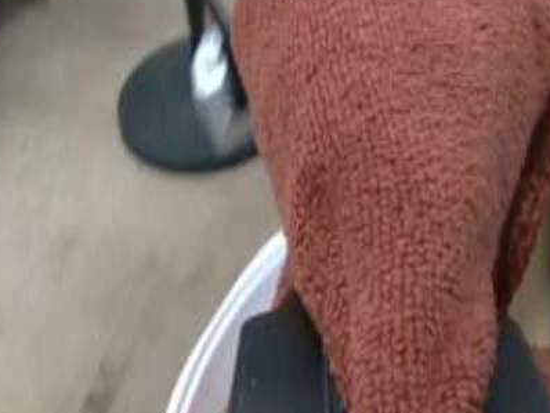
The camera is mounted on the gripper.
The towel seen at 401,198 and the surface at 143,142: which is further from the camera? -> The surface at 143,142
Could you estimate how far the surface at 506,140 is from the camera? Roughly is fine. -> 0.12 meters
How far does the surface at 437,300 lie from the point of view of this shot? Roughly is fine. -> 0.10 meters
How far is the surface at 101,377 from the towel seen at 401,198? Roughly is fine. -> 1.02 meters
distance camera the surface at 101,377
Roughly is fine. -> 1.06 meters
In this picture, how far from the camera is the surface at 138,154? Roughly is fine. -> 1.39 meters
Distance of the surface at 130,15 from the lens? Roughly is fine. -> 1.76 meters
Estimate the distance from the camera to the surface at 390,339. Roughly is fine. -> 0.10 meters
